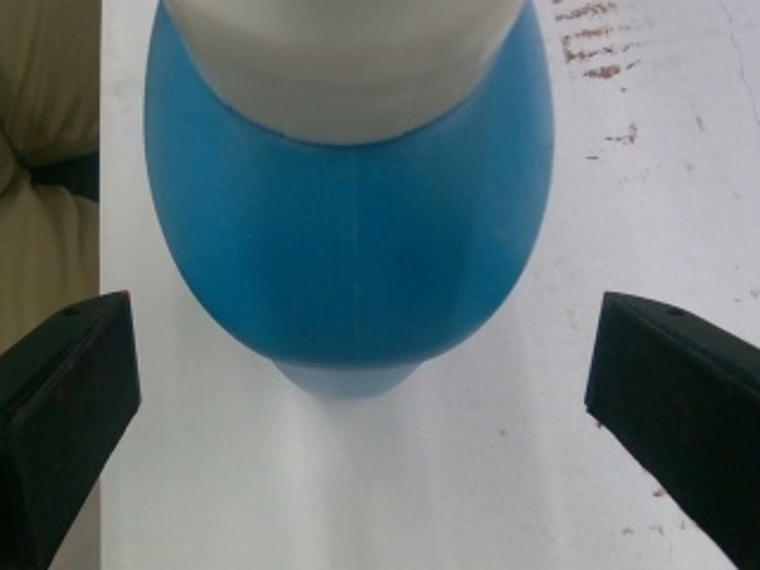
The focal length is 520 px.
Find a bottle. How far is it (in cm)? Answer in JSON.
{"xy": [350, 138], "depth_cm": 4.7}
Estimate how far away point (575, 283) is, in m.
0.218
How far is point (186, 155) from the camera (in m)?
0.055
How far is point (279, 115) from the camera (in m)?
0.045
